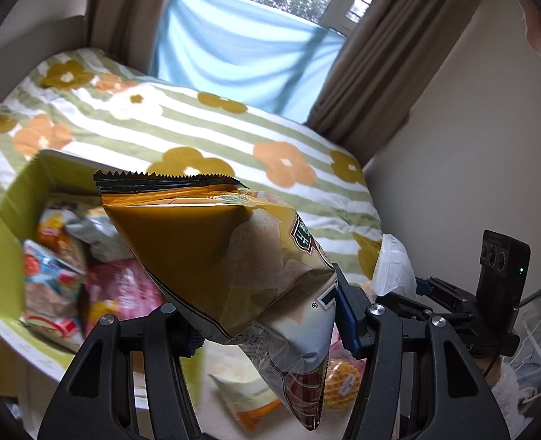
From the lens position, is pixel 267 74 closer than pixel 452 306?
No

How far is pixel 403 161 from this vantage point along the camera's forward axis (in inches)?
40.89

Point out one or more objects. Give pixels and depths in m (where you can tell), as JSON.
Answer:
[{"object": "blue-and-red packet", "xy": [47, 274]}, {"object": "orange-and-red packet", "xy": [53, 229]}, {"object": "pink packet", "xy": [127, 292], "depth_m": 0.216}, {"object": "silvery foil packet", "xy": [97, 238], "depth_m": 0.198}, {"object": "crinkled gold-and-brown foil chip bag", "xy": [237, 263], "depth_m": 0.070}, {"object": "open lime-green cardboard box", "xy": [8, 220]}]

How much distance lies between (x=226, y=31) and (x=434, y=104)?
1.250 metres

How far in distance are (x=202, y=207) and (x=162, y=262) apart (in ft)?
0.068

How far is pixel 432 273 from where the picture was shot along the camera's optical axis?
729 millimetres

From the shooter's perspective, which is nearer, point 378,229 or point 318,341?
point 318,341

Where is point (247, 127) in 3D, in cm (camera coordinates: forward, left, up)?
(93.6, 10.4, 41.9)

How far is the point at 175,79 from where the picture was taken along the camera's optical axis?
113.2 centimetres

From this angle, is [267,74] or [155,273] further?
[267,74]

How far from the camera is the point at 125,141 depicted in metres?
0.625

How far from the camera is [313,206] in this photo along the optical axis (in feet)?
2.757

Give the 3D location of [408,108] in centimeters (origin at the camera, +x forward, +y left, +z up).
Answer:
(99.7, -81.7, 65.1)

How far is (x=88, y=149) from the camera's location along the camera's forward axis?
0.537m

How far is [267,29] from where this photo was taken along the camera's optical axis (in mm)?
915

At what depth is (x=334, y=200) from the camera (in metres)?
0.906

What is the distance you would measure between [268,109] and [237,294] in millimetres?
1477
